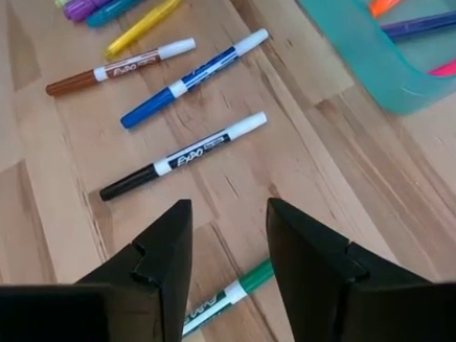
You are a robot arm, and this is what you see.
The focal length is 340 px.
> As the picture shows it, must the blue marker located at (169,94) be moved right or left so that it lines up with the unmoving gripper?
right
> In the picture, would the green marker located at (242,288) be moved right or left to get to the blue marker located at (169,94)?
left
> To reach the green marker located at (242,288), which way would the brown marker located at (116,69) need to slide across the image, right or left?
right
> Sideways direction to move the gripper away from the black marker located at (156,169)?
right
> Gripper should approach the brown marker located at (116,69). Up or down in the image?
up
